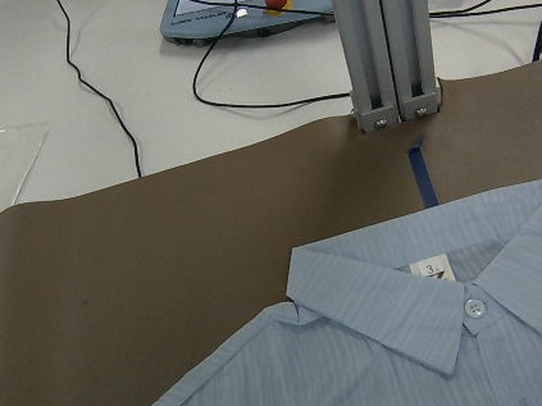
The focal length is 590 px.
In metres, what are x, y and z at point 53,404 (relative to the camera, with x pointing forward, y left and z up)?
(0.423, 0.155, -0.143)

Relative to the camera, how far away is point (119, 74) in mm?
824

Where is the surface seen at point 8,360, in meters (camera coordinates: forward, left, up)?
(0.456, 0.201, -0.121)

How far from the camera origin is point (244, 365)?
1.303 ft

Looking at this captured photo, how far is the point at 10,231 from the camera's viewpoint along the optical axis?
54.1cm

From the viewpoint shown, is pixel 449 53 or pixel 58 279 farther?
pixel 449 53

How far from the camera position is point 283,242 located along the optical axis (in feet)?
1.471

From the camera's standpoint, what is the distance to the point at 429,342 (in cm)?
36.9

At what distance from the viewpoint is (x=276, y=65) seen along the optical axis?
740mm

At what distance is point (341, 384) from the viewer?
1.215 ft

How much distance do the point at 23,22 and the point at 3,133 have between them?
10.81 inches

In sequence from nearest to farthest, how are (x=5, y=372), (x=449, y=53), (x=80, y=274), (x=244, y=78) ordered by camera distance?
(x=5, y=372), (x=80, y=274), (x=449, y=53), (x=244, y=78)

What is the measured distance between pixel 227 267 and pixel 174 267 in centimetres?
4.5

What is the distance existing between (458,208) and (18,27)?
0.844 metres

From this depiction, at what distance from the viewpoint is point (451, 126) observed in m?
0.466

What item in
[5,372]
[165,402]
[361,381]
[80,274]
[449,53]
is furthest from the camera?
[449,53]

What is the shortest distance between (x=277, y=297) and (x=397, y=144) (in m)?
0.156

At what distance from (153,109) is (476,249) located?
48.6cm

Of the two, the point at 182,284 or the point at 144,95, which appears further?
the point at 144,95

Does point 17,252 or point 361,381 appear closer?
point 361,381

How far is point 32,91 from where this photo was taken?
0.860 meters

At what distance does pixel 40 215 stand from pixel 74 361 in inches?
6.34

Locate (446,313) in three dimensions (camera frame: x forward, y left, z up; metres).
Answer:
(0.376, -0.112, -0.070)
